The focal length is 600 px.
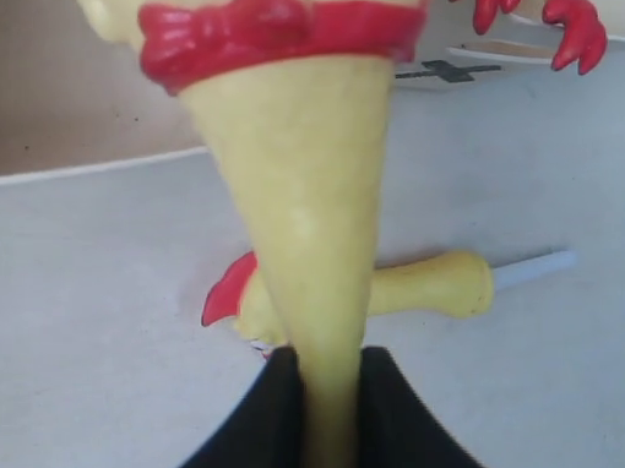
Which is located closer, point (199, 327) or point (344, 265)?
point (344, 265)

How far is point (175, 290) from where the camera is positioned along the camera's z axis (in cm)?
30.0

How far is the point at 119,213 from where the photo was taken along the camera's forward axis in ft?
0.946

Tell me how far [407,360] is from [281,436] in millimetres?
291

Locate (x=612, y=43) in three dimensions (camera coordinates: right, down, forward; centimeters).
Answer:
(12.0, -7.6, 24.1)

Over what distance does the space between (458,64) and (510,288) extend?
177mm

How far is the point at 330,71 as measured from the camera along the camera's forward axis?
9.6 cm

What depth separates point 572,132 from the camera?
0.433 meters

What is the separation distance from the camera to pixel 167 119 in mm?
294

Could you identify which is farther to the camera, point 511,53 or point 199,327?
point 199,327

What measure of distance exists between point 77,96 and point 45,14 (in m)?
0.037

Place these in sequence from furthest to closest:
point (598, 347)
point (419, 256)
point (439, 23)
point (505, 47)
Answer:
point (598, 347), point (419, 256), point (505, 47), point (439, 23)

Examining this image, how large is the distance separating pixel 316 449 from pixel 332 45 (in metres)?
0.068

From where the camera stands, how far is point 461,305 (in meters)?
0.346

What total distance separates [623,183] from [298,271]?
16.84 inches

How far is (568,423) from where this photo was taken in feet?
1.405

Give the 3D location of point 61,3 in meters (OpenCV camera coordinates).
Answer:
(-0.112, -0.104, 0.275)

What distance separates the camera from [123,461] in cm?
28.9

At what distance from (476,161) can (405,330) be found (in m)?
0.120

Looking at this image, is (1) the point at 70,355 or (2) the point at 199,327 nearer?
(1) the point at 70,355

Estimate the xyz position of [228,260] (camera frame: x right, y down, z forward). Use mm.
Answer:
(-43, 14, 313)

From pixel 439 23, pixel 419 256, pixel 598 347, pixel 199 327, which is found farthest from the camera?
pixel 598 347

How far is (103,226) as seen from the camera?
28.5 cm
